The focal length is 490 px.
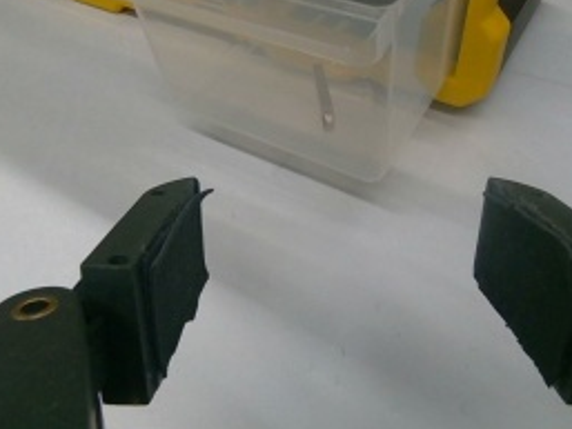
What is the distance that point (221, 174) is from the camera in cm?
24.2

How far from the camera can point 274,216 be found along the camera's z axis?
222mm

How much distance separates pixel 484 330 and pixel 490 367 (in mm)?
14

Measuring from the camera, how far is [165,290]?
81 millimetres

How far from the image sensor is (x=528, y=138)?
0.240 meters

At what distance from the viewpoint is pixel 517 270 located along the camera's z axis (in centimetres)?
8.9

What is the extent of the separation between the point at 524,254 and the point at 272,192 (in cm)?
15.5

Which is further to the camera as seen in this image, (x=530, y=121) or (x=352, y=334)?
(x=530, y=121)

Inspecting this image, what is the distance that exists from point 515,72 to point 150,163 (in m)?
0.212

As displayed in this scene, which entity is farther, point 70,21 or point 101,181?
point 70,21

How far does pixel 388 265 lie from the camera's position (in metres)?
0.201

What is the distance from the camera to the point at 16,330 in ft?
0.211

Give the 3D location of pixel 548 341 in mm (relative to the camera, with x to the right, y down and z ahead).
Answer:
(44, 21, 80)

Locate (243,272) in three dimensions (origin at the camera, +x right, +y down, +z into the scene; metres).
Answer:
(-0.018, 0.024, 0.206)

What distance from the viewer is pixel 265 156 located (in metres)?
0.247

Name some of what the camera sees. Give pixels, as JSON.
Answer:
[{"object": "pulled-out clear plastic drawer", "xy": [299, 56]}]

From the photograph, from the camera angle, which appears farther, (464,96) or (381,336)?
(464,96)
